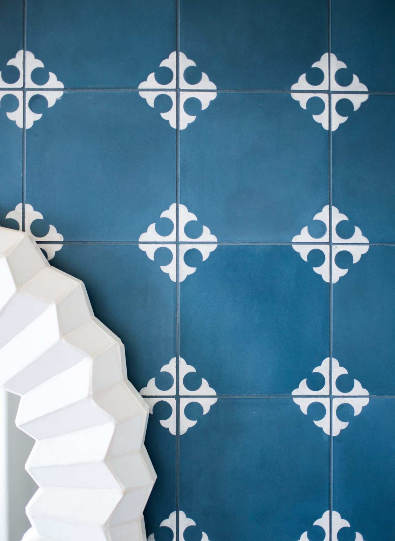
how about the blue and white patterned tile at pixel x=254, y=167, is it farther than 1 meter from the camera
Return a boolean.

false

